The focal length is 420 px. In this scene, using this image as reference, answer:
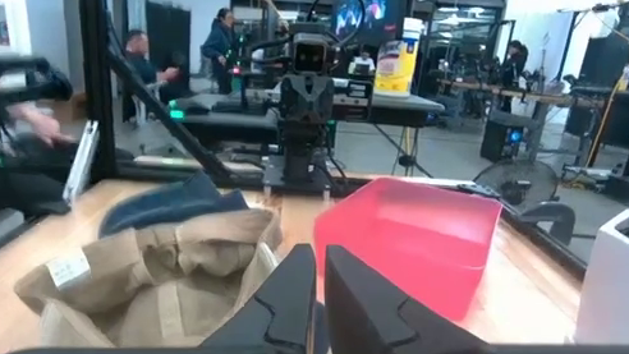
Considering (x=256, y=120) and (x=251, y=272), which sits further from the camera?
(x=256, y=120)

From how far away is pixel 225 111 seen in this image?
1.190m

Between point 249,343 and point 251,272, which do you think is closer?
point 249,343

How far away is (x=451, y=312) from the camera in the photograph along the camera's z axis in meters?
0.429

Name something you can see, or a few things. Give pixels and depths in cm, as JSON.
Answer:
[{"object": "red bin", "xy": [413, 233], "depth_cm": 64.6}]

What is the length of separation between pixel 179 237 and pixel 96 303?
0.264 ft

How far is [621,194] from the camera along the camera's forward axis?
14.330ft

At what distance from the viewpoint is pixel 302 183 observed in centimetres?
76.8

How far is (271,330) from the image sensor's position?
2.40 inches

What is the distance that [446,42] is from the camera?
17.537 ft

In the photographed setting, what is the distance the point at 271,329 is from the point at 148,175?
0.763 metres

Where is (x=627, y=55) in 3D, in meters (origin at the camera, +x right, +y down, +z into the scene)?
(3.345, -1.299, 4.742)

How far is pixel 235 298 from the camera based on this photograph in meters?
0.328

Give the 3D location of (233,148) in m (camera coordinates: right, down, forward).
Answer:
(-0.226, -0.077, 1.134)

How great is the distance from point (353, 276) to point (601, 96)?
559.6cm

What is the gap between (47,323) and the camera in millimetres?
246

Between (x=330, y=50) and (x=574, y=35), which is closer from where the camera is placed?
(x=330, y=50)

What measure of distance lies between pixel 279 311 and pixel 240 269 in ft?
0.963
